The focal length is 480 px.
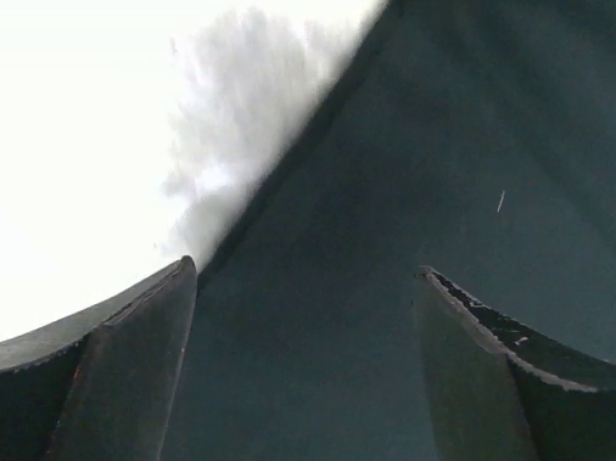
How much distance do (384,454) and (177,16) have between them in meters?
0.25

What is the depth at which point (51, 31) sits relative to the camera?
0.544 feet

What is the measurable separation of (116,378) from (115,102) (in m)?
0.12

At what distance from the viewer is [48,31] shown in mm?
166

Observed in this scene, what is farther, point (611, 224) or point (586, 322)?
point (586, 322)

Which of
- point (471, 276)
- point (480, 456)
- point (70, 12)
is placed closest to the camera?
point (480, 456)

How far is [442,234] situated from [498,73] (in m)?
0.08

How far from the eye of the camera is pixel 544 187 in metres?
0.23

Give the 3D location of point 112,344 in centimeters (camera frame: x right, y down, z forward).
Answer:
(-3.7, 2.2, 9.3)

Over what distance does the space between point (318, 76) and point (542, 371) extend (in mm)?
150

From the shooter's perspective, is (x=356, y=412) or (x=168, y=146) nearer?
(x=168, y=146)

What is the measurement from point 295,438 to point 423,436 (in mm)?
77

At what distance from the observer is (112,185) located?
0.19 metres

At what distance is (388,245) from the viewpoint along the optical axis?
223 mm

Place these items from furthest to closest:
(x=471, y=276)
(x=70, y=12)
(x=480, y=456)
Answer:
(x=471, y=276)
(x=70, y=12)
(x=480, y=456)

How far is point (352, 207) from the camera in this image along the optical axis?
21.3 cm

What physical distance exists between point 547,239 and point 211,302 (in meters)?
0.17

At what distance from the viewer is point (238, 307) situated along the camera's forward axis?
221 millimetres

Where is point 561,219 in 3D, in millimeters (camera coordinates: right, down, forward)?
(129, -6, 238)

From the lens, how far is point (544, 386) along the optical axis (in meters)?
0.06

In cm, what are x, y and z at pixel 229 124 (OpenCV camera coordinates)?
(-3.1, -4.2, 19.0)

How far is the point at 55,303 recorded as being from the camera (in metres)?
0.20

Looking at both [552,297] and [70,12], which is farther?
[552,297]
